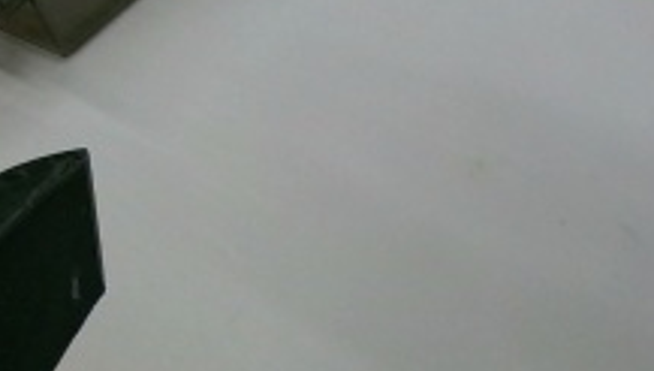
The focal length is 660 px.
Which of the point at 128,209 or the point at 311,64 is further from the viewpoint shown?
the point at 311,64

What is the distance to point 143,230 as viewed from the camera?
0.246 m

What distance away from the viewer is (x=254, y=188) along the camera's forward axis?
0.253 metres

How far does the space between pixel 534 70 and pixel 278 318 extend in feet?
0.487

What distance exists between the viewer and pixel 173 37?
31.1cm

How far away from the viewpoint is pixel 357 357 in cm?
20.9

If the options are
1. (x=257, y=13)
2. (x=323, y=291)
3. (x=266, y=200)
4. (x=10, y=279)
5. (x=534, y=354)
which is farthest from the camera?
(x=257, y=13)

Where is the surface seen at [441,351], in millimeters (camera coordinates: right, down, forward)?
(35, 51, 207)

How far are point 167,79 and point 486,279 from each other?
0.165 metres

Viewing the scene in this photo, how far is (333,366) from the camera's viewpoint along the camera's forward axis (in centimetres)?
20.9

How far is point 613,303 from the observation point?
0.210 meters

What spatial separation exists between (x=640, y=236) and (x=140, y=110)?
0.669 feet

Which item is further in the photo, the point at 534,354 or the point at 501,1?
the point at 501,1

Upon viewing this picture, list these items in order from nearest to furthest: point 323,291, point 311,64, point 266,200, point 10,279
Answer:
point 10,279 → point 323,291 → point 266,200 → point 311,64

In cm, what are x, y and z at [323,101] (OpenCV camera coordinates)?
(-0.1, -3.6, 27.6)

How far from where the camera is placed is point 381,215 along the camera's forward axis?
0.239m

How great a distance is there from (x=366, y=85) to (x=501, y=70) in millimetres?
58

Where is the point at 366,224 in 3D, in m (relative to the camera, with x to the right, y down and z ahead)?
(0.014, 0.014, 0.238)

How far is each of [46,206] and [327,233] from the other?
0.532 feet

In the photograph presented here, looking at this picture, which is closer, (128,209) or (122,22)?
(128,209)

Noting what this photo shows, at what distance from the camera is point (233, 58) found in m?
0.298

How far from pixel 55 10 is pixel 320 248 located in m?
0.166

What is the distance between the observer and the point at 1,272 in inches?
2.78
